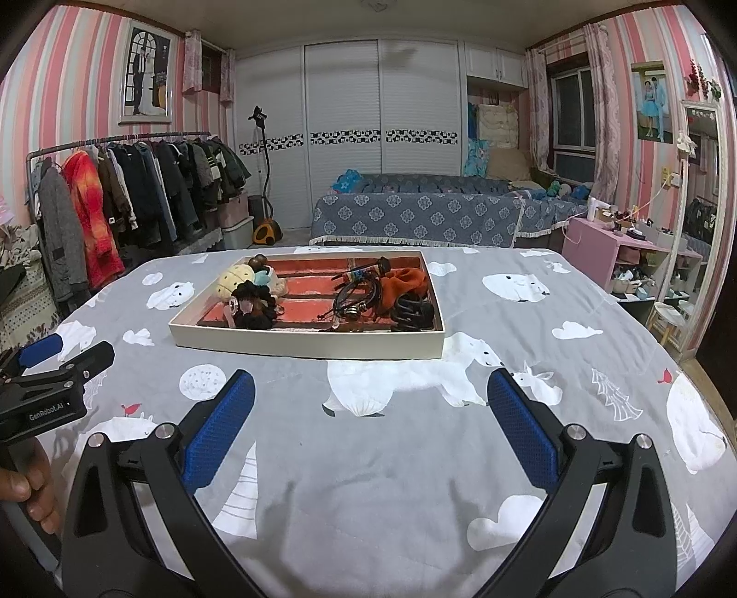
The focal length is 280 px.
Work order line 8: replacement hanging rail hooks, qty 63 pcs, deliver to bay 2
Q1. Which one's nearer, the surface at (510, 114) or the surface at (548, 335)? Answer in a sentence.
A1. Of the surface at (548, 335) and the surface at (510, 114), the one nearer the lens is the surface at (548, 335).

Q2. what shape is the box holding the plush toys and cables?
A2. It's a shallow, open-topped rectangle.

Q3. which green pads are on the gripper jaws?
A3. the pads are blue, not green

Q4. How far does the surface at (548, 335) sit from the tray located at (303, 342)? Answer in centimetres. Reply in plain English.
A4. Straight-line distance, the tray located at (303, 342) to the surface at (548, 335): 28.5 cm.

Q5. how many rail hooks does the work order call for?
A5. The work order calls for 63 pcs.

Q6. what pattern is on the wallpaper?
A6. vertical stripes

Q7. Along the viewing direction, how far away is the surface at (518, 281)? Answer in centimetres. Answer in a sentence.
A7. The distance from the camera to the surface at (518, 281) is 42.4 cm.

